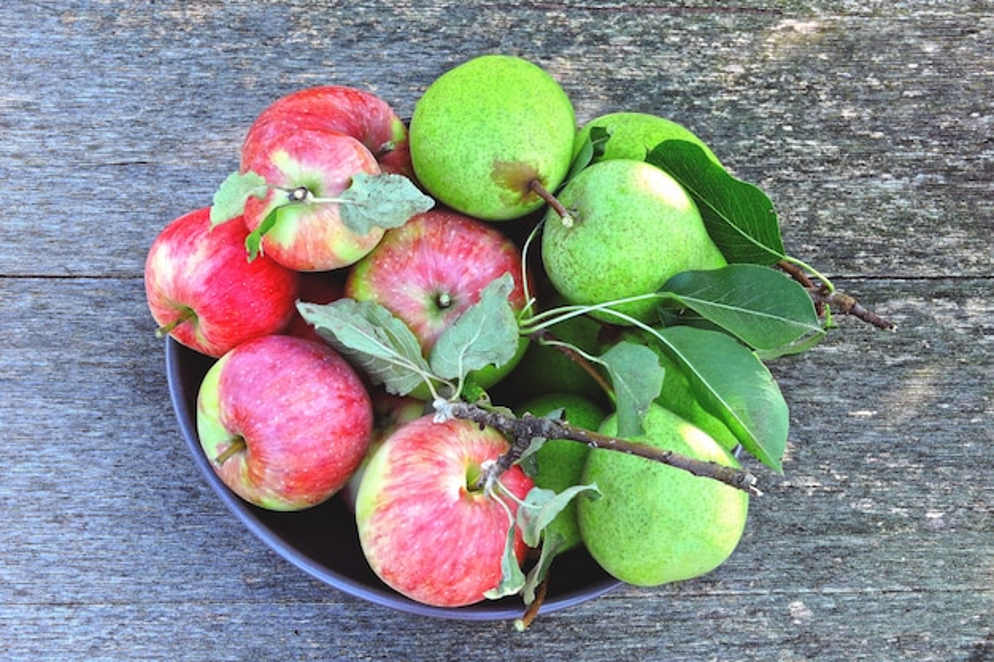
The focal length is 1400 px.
Quick one: how much further out is the surface at <872, 150> than the red apple at <437, 511>? A rough figure will do.
Approximately 19 centimeters

From the camera, how far is the ceramic bowl at <337, 529>? A rough figure will do.
Approximately 62 centimeters

From where the camera stands, is the surface at <153, 92> or the green pear at <623, 237> closer?
The green pear at <623, 237>

Which sits closer to the camera, the surface at <48, 226> or the surface at <578, 265>, in this frame?
The surface at <578, 265>

Next, the distance between the surface at <48, 226> and the red apple at <437, 511>. A rough figure will do.
Approximately 28 centimeters

Tell me the distance between the surface at <153, 92> and the green pear at <623, 237>. A rough figure will do.
Approximately 28 centimeters

How far off is the surface at <578, 265> from the ceramic bowl at <337, 529>? A rough figure will do.
Approximately 16 centimeters

